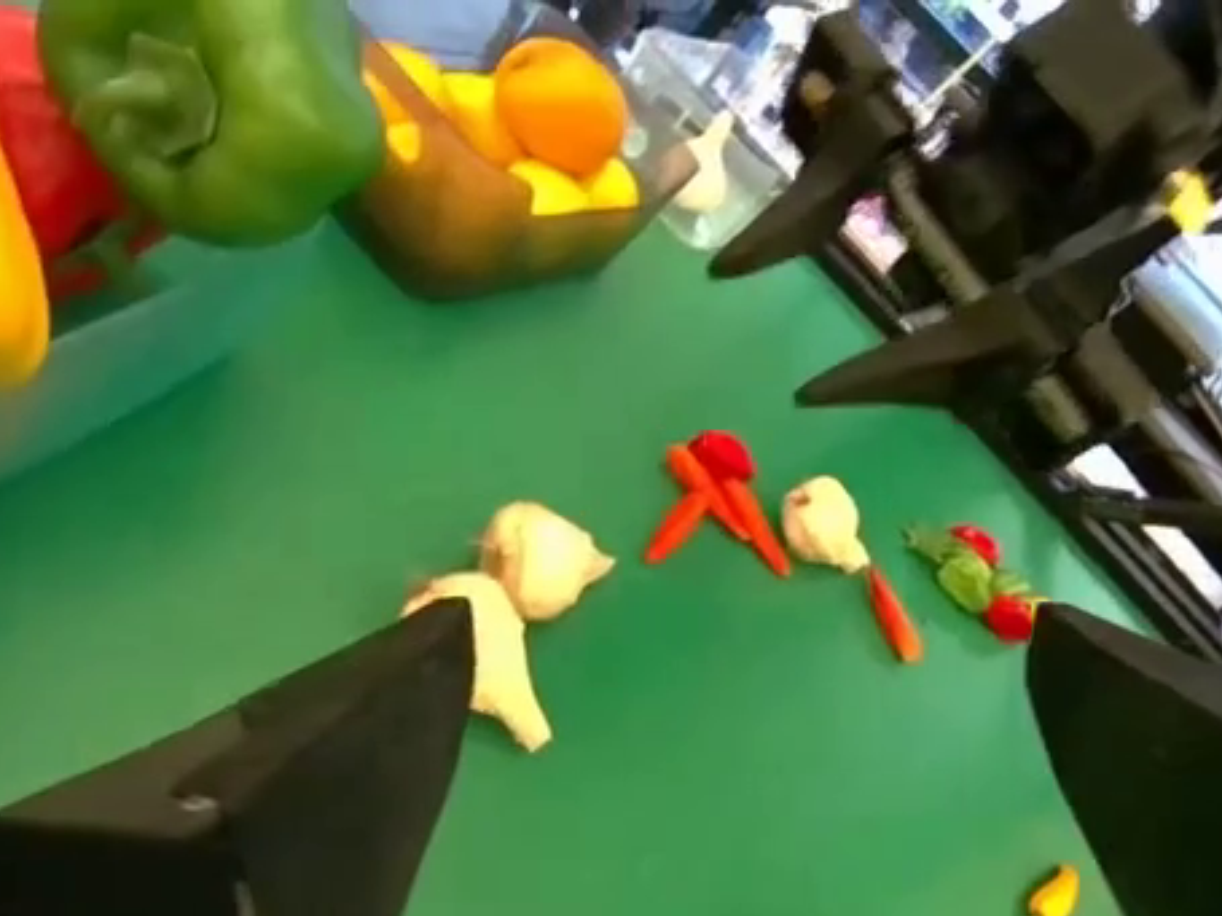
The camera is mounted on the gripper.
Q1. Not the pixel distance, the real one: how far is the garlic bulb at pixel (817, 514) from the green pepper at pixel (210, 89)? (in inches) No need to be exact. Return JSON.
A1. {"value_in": 13}

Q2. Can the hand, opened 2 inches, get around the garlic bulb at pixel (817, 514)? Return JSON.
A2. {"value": true}

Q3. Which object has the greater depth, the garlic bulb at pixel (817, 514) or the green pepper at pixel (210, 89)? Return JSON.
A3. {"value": "garlic bulb"}

